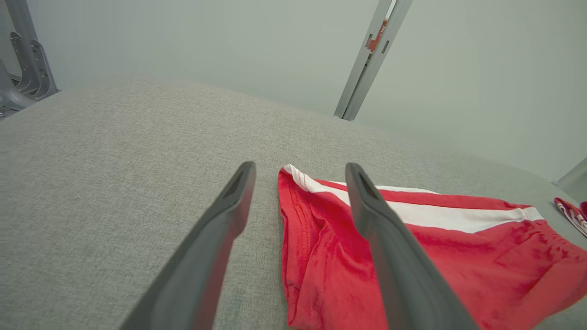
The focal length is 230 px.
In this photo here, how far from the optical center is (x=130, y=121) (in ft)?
0.903

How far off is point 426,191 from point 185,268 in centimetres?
32.2

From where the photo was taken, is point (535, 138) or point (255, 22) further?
point (535, 138)

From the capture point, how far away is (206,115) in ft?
1.055

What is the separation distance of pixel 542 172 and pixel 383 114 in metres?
0.752

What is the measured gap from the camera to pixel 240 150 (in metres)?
0.277

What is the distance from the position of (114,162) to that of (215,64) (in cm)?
55.0

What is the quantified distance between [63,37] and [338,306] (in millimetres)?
1021

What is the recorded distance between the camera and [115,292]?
0.469 ft

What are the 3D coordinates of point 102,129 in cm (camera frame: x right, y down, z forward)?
(-22.3, -3.2, 25.3)

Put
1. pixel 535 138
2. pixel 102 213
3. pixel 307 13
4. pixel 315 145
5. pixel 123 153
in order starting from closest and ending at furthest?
pixel 102 213
pixel 123 153
pixel 315 145
pixel 307 13
pixel 535 138

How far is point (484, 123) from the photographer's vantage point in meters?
0.755

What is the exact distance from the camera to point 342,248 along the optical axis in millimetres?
194

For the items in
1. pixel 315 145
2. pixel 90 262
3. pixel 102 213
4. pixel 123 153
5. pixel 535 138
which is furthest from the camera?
pixel 535 138

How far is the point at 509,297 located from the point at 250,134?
32.0 centimetres

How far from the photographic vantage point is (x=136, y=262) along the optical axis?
159 millimetres

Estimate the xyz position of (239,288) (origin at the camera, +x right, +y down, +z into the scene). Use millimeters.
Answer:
(-41, 98, 164)

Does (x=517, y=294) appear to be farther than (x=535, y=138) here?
No

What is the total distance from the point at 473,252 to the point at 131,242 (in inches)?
12.43

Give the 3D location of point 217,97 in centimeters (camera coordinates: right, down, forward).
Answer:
(-13.2, -10.2, 38.3)

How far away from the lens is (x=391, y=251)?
0.216 feet

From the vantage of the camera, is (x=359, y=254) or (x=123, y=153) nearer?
(x=359, y=254)

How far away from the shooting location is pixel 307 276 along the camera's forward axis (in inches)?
6.36
